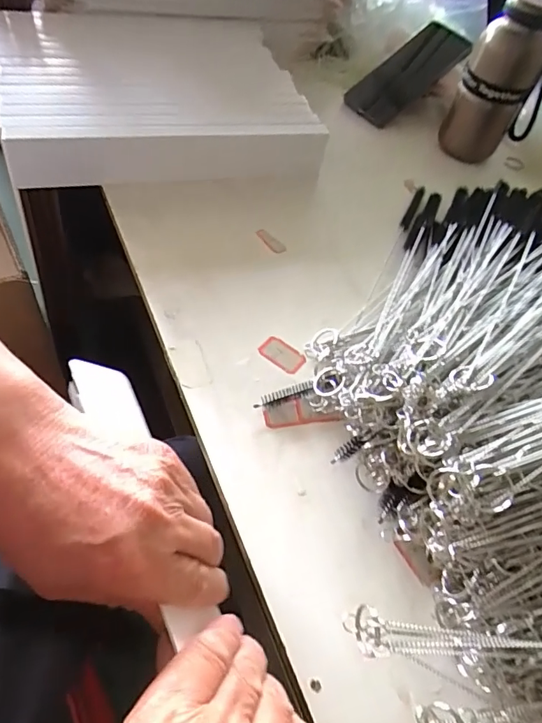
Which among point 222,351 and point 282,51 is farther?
point 282,51

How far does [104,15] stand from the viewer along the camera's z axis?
0.57 m

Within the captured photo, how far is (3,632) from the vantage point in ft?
1.17

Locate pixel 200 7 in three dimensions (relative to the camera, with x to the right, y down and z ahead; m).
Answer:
(-0.084, -0.420, 0.568)

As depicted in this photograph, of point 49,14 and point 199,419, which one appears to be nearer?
point 199,419

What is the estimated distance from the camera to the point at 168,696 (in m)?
0.19

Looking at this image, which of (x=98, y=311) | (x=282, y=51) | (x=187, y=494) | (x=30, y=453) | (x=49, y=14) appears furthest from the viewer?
(x=98, y=311)

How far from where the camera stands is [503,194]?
484mm

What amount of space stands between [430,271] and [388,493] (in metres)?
0.20

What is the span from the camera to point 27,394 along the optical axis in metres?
0.23

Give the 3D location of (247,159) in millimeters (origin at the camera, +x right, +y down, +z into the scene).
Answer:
(-24, -205, 485)

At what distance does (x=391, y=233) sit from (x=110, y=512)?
0.39 m

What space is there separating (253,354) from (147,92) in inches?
22.63

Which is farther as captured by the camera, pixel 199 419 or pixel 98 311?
pixel 98 311

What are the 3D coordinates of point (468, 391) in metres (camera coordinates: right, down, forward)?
(0.122, 0.019, 0.296)

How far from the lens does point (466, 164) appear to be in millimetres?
593

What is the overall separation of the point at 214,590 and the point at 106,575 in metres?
0.07

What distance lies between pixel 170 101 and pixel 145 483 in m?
0.72

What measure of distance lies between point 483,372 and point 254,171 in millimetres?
320

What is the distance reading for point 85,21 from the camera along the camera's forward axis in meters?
0.58

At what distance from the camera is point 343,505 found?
32.3 centimetres

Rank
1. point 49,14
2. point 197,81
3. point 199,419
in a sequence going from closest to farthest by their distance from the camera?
point 199,419 → point 49,14 → point 197,81

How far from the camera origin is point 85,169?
45.3 cm
